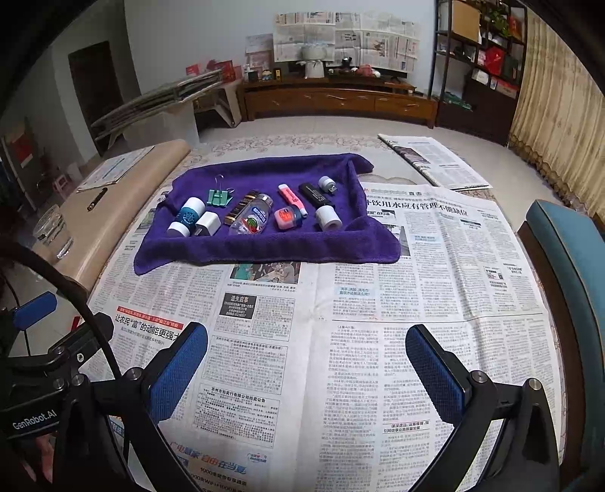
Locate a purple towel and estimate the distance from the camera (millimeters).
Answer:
(265,248), 286 millimeters

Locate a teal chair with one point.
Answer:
[567, 257]

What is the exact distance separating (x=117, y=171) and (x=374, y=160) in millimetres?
694

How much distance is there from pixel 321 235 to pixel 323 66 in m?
2.040

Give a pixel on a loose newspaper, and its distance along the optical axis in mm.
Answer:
[435,162], 464 mm

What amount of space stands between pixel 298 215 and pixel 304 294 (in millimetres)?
116

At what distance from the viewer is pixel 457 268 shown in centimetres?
27.6

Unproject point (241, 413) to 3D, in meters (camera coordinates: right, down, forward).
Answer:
(-0.065, 0.152, 0.186)

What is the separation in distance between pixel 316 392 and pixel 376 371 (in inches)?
2.50

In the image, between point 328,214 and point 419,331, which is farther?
point 328,214

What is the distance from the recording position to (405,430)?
0.544 ft

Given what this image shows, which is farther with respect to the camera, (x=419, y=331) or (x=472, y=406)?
(x=419, y=331)

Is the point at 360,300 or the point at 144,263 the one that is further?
the point at 144,263

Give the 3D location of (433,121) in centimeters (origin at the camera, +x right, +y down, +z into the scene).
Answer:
(120.0, -129.9, 168.3)

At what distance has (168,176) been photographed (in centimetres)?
48.8

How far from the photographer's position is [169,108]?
1.015 meters

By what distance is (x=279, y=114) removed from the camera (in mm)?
1858

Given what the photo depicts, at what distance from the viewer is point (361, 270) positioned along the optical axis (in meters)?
0.288

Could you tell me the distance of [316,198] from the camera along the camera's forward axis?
35.4 cm

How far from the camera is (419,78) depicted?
163.0 centimetres
